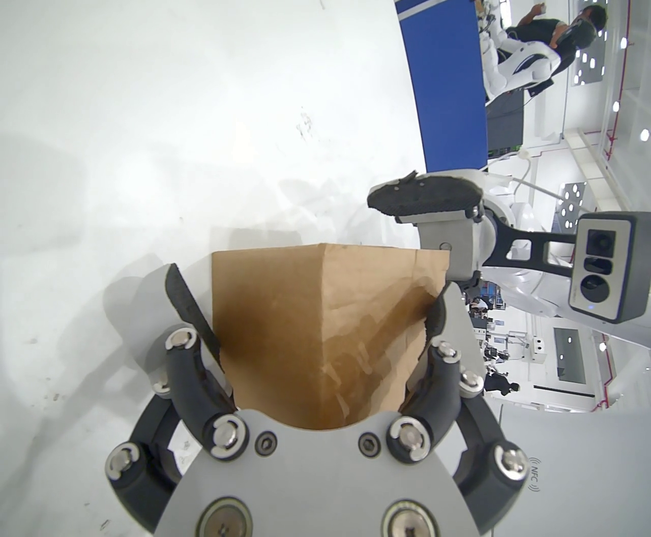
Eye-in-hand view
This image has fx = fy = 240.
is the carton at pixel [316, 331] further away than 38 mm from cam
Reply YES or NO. YES
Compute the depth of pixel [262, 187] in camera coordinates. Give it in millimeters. roughly 166 mm
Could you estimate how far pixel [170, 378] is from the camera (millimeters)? roughly 76 mm
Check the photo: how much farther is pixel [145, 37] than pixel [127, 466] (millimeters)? roughly 40 mm
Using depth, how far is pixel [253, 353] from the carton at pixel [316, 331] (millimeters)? roughly 39 mm
